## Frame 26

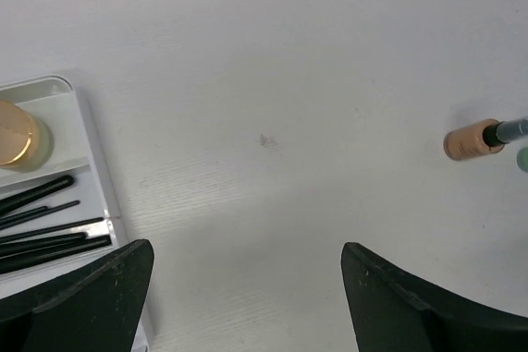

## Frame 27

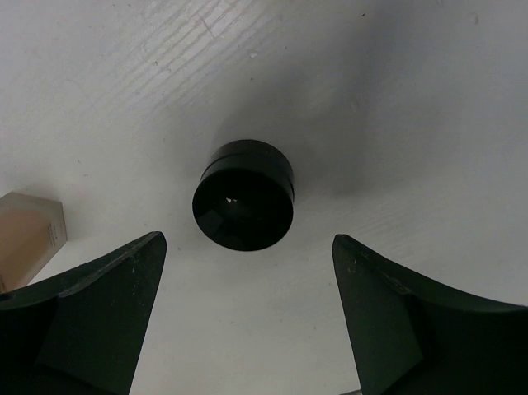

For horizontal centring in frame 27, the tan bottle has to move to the right.
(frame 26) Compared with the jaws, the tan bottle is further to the right in the image.
